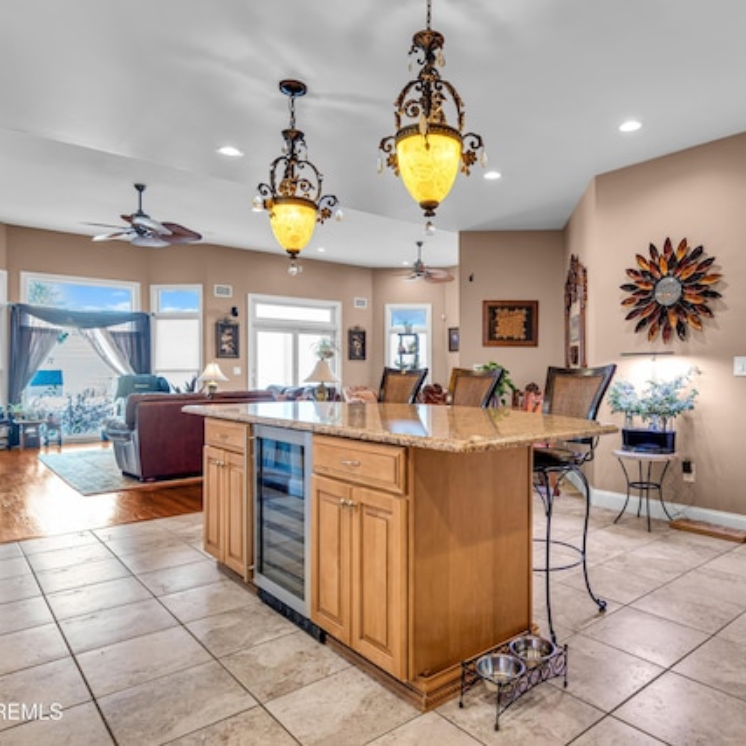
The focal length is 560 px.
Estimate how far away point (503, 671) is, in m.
1.973
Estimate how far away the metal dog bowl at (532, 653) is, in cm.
207.6
